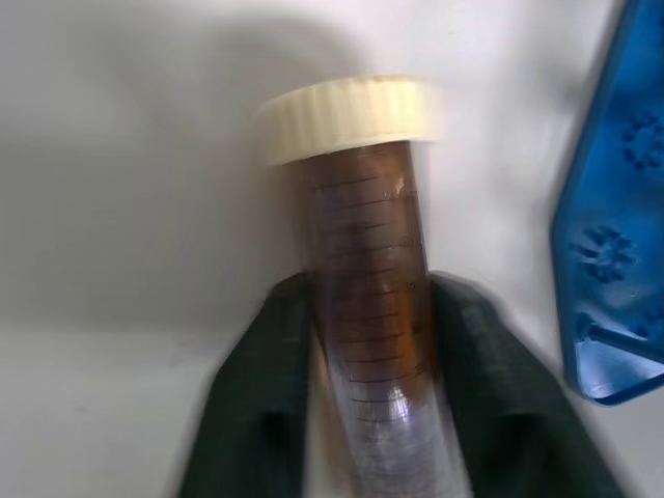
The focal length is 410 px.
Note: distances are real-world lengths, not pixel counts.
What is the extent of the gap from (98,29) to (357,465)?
0.361 feet

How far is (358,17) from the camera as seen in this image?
0.313 feet

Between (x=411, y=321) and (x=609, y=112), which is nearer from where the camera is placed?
(x=411, y=321)

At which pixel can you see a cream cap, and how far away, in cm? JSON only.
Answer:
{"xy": [348, 116], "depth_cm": 7.4}

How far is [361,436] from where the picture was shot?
0.09 meters

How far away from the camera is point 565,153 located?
12.4 cm

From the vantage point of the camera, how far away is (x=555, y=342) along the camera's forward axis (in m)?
0.14

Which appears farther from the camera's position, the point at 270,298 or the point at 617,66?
the point at 617,66

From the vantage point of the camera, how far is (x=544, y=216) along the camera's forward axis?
126 millimetres

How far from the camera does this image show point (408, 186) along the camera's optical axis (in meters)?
0.08

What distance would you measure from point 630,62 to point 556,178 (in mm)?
37

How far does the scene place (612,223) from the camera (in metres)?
0.13

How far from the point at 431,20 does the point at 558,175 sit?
0.201ft

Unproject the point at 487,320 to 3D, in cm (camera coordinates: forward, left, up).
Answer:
(7.4, -2.8, -1.3)

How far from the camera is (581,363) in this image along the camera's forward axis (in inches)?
5.24

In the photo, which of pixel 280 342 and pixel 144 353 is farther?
pixel 144 353

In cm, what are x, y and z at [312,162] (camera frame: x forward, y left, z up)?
(8.0, 0.4, 1.7)

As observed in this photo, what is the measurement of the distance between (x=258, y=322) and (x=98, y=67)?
0.206ft

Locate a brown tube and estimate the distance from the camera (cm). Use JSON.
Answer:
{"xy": [368, 341], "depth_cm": 8.4}
